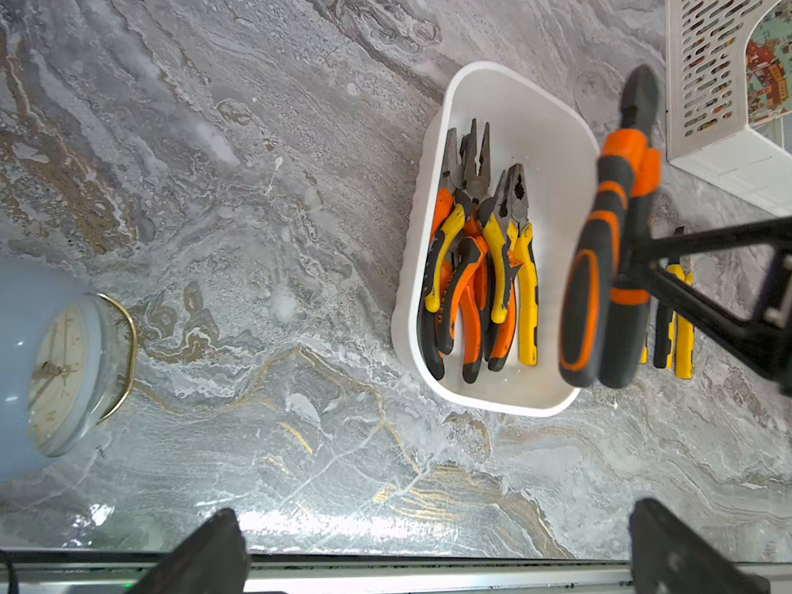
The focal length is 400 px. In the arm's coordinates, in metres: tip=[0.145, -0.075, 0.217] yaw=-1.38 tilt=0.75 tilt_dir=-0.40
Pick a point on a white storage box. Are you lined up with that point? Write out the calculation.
White storage box: pixel (539, 134)
Where the gripper would land if lowered vertically: (299, 409)
Error right in the image ≈ 0.198 m
Error up in the image ≈ 0.224 m
Image right, in the arm's axes = (cos(yaw), sin(yaw)) = (cos(-1.38), sin(-1.38)) = (0.190, -0.982)
Image up, in the arm's axes = (-sin(yaw), cos(yaw)) = (0.982, 0.190)
Move = error right × image right + error up × image up = 0.198 × (0.190, -0.982) + 0.224 × (0.982, 0.190) = (0.258, -0.152) m
Target = tip + move = (0.145, -0.075) + (0.258, -0.152) = (0.403, -0.227) m
Distance to move = √(0.258² + (-0.152)²) = 0.299 m
Lined up (within 0.02 m)? 0.299 ≥ 0.02, so no
